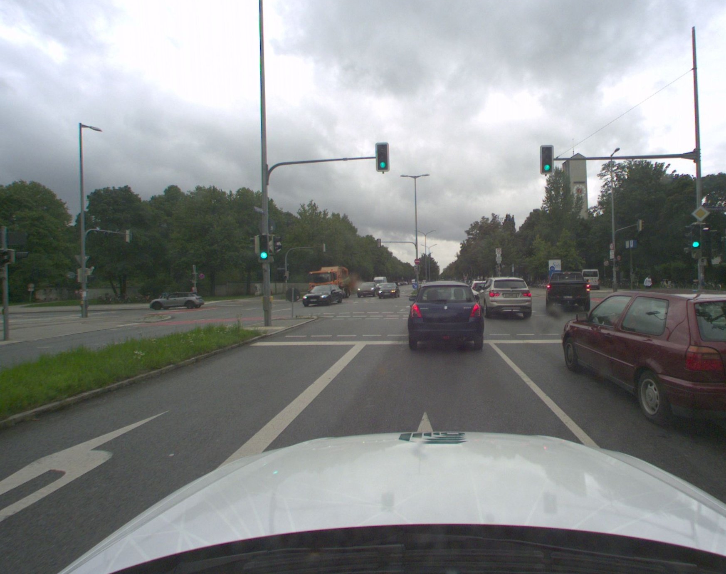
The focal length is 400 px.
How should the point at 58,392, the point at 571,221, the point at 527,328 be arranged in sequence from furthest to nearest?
1. the point at 571,221
2. the point at 527,328
3. the point at 58,392

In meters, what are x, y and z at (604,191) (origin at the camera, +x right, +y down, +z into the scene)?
(47.12, -18.23, 71.48)

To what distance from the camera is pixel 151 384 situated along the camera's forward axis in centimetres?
698

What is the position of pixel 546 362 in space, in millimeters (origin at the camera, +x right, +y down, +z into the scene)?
(3373, 1366, 6934)

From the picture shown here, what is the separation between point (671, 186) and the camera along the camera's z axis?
41052 millimetres

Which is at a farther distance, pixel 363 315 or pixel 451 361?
pixel 363 315

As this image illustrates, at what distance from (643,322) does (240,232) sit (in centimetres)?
5479

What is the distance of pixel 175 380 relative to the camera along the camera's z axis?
717 centimetres

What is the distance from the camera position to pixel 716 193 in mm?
35673

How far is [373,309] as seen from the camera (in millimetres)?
22497

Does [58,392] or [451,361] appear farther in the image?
[451,361]

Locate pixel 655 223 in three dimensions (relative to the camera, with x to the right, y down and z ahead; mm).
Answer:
(34103, -7294, 41935)

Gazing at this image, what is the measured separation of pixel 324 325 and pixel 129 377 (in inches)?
312

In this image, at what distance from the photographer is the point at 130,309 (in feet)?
135

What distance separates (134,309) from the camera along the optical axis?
1615 inches

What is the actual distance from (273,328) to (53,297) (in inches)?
2336

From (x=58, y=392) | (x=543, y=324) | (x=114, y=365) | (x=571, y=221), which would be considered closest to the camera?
(x=58, y=392)

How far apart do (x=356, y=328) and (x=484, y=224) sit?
58.8 m

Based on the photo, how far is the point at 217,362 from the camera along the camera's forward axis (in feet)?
27.4

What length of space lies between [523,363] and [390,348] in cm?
312

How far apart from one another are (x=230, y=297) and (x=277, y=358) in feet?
160

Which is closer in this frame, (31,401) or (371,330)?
(31,401)

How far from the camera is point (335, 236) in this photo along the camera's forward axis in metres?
55.0
